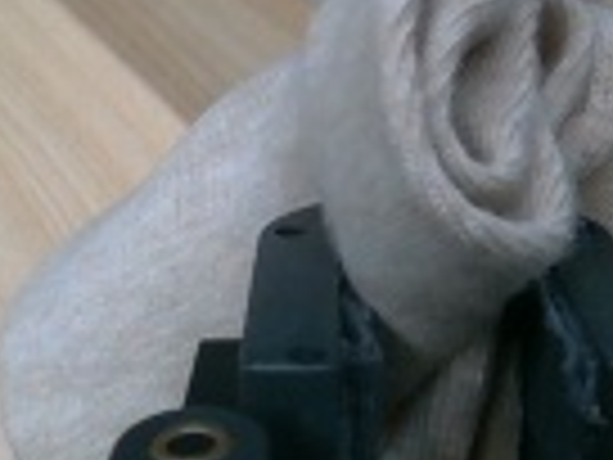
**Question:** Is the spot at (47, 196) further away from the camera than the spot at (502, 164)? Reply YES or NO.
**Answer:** YES

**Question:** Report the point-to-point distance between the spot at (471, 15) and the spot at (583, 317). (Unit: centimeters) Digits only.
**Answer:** 2.7

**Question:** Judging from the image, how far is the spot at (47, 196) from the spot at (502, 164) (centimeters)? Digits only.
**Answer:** 17.6

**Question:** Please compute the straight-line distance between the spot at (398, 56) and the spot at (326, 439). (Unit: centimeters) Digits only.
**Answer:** 3.0

